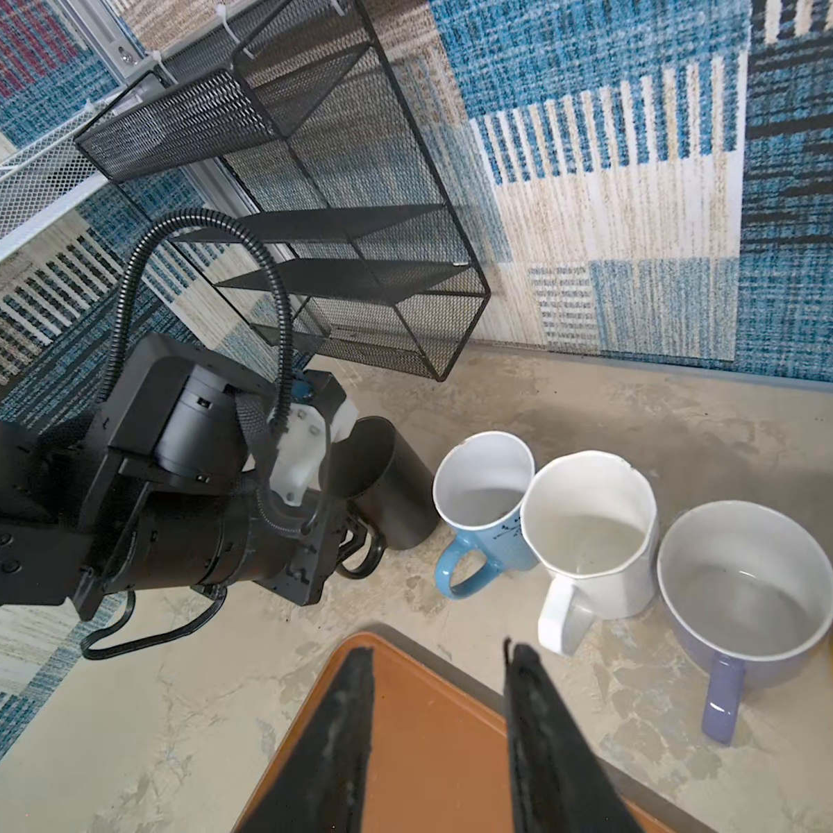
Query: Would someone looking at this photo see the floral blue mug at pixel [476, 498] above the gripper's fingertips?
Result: Yes.
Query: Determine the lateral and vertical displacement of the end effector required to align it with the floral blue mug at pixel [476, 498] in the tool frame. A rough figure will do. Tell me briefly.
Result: It's 4 centimeters right and 16 centimeters down.
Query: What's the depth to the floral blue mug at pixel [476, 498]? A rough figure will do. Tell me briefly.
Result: 41 centimeters, roughly.
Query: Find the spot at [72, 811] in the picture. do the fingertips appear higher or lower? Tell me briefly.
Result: In the picture, the fingertips appear higher than the spot at [72, 811].
